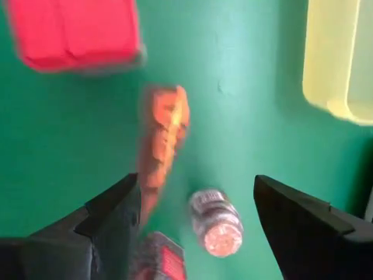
<question>Does the end effector need a leftward or rightward shift to align with the red tin at x=160, y=263?</question>
<answer>Left.</answer>
<question>hand lined up w/ the upright brown-orange pouch at x=160, y=148 to within 3 centimetres? True or false?</question>
<answer>True.</answer>
<question>Per the end effector's camera, does it need to go up or down to point at the red tin at x=160, y=263?</question>
<answer>Down.</answer>
